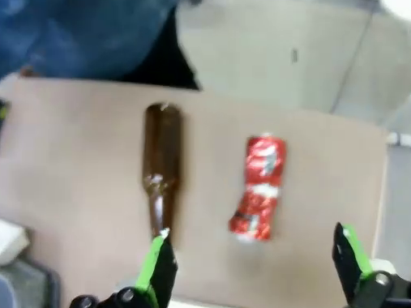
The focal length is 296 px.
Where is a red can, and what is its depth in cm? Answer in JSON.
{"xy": [258, 186], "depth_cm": 34.3}
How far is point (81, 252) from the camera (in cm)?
38.2
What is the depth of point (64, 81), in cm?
45.2
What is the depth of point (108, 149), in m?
0.414
